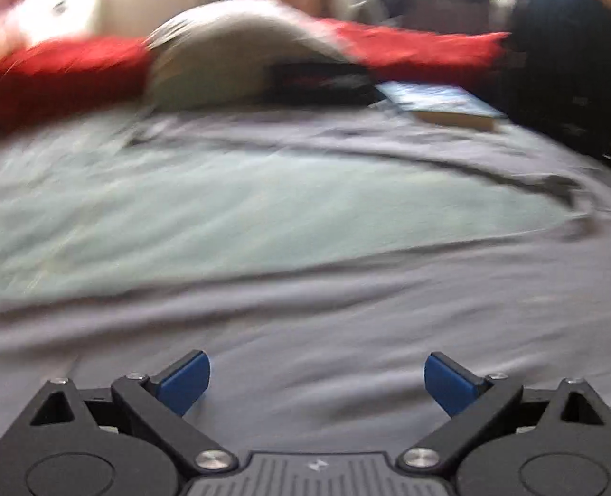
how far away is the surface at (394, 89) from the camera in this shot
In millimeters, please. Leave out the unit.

624

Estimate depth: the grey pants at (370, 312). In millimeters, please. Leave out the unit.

189

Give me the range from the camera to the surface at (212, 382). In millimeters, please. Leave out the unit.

151

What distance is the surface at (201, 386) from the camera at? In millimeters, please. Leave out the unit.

130

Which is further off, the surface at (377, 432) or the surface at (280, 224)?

surface at (280, 224)

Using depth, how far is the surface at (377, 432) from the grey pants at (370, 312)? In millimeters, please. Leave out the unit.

70

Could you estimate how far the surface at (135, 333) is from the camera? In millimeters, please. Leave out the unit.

170

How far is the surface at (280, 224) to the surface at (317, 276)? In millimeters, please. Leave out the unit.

64

